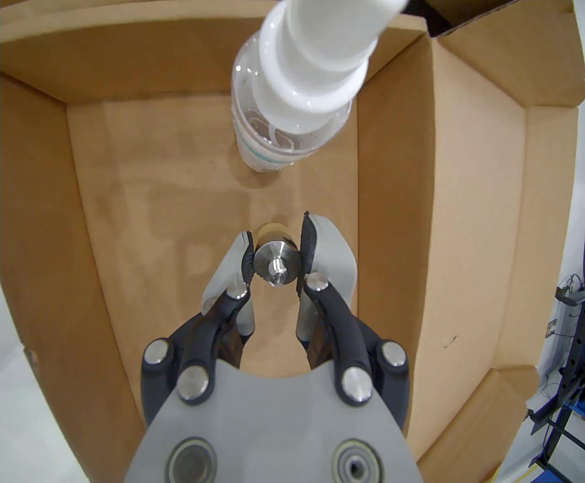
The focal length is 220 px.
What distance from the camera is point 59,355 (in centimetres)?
11.4

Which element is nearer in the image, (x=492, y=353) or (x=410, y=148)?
(x=410, y=148)

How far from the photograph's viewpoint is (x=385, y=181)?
5.81 inches

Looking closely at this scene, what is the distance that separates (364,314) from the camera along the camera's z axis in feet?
0.629

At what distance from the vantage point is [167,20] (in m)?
0.083

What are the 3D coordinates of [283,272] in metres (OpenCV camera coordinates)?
(-0.001, 0.019, 0.105)

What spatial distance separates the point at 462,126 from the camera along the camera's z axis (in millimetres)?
122

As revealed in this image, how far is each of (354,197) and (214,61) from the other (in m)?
0.132

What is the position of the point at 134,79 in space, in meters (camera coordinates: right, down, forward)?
(-0.087, -0.090, 0.121)

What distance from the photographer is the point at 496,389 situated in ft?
0.769

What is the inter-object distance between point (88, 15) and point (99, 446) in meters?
0.242

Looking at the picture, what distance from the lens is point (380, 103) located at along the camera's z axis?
14.0cm

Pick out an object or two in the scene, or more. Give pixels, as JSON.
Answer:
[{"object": "clear bottle", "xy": [292, 105]}]

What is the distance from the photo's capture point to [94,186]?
0.146 m

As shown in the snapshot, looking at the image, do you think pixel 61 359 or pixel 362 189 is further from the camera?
pixel 362 189

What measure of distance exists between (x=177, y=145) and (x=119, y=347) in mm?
165

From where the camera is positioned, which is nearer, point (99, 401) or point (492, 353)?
point (99, 401)

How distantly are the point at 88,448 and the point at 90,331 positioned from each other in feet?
0.238
